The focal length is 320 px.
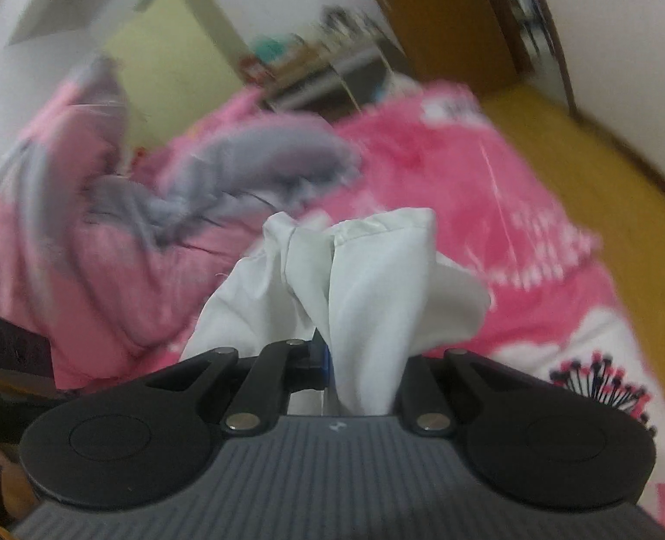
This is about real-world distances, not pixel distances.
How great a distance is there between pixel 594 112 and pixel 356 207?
1.38m

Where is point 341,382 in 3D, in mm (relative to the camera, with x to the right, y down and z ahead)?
(3, 33, 92)

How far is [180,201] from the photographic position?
1.791 feet

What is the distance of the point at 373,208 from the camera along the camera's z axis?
20.90 inches

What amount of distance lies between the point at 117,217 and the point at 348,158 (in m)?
0.47

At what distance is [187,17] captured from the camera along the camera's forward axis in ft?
4.85

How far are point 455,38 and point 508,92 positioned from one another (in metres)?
0.60

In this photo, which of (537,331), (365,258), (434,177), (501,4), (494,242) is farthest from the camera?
(501,4)

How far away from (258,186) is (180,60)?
6.227ft

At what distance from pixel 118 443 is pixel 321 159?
24.00 inches

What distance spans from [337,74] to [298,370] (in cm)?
205.6

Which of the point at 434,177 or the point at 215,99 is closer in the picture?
the point at 434,177

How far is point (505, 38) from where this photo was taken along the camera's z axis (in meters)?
1.63

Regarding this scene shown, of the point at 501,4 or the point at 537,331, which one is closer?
the point at 537,331

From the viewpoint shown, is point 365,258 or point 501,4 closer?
point 365,258

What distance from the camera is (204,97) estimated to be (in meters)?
1.88

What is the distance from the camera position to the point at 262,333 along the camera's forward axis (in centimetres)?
12.9

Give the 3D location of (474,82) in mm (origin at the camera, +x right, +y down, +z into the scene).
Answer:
(1030, -1354, 1925)

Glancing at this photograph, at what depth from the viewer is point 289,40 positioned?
1.79 metres

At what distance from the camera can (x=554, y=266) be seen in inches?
10.85

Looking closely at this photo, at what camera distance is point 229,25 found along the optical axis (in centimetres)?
178.3

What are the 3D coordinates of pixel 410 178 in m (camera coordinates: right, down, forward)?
(0.137, -0.160, 0.547)

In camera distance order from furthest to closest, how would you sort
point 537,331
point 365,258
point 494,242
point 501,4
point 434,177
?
point 501,4
point 434,177
point 494,242
point 537,331
point 365,258
